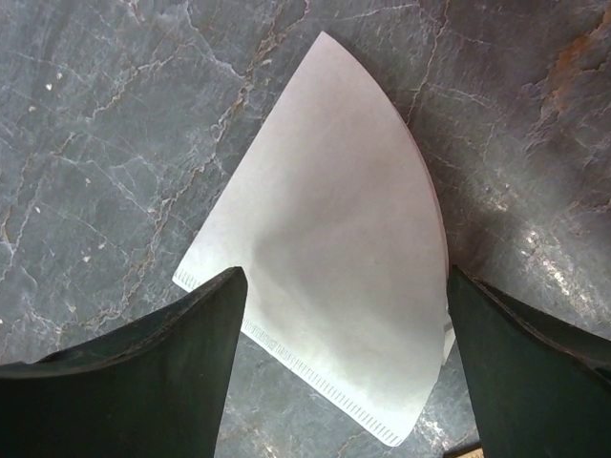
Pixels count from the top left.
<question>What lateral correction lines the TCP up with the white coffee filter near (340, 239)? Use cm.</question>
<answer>Left by 0.2 centimetres</answer>
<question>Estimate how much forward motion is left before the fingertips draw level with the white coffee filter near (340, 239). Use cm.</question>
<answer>1.6 centimetres</answer>
